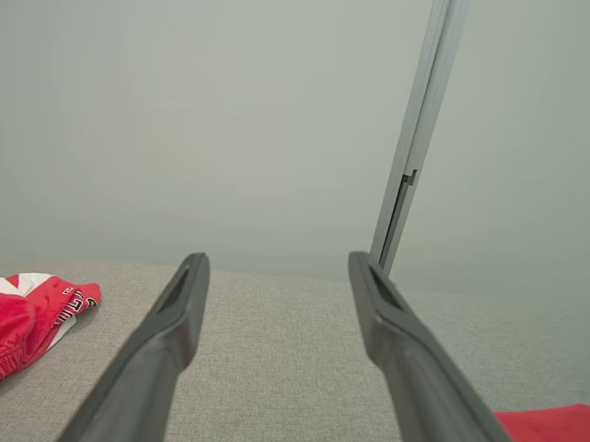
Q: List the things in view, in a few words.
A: gripper fingers, red and white cloth, another red cloth, grey textured surface, pale panels, metal frame strip
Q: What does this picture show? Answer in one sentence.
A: Two dark gripper fingers reach over a grey textured surface with a crumpled red and white cloth at the left and a bit of red material at the lower right, in front of pale panels with a metal strip.
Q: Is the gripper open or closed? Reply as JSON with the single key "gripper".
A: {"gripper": "open"}
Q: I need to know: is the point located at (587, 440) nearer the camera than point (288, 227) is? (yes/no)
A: yes
